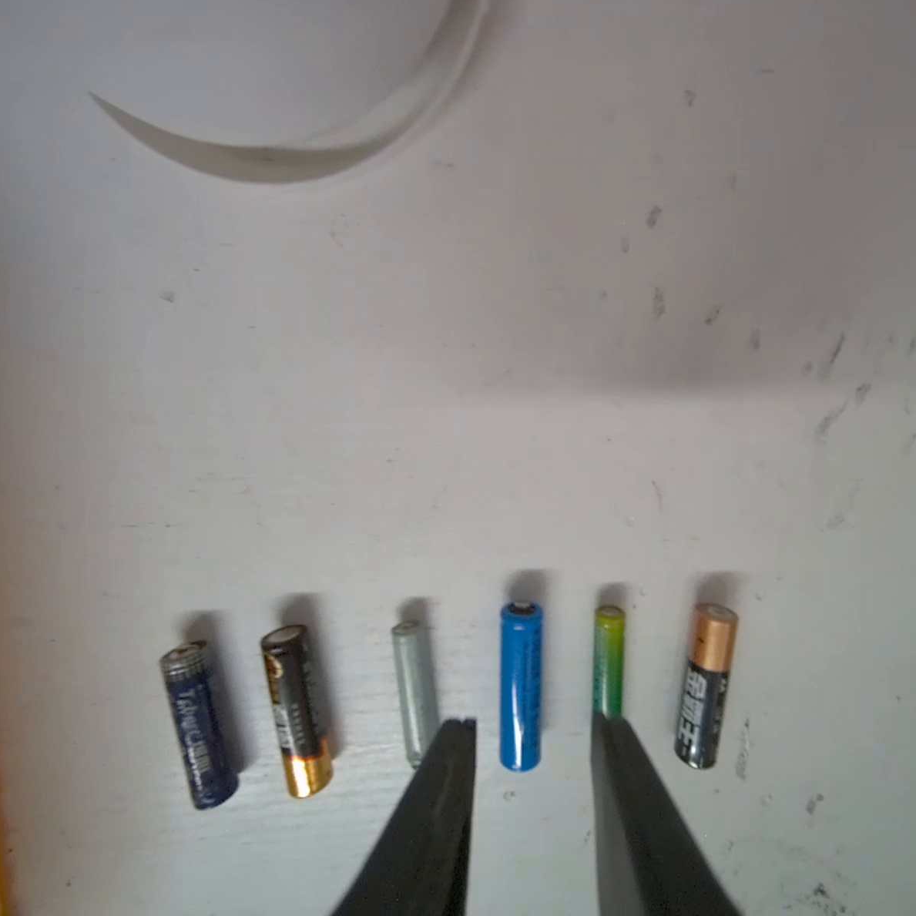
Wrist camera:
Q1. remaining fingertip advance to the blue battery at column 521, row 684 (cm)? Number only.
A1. 5.3

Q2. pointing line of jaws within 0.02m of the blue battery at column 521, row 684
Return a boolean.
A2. False

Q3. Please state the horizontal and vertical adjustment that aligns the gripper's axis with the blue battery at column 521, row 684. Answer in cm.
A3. left 0.3, down 4.6

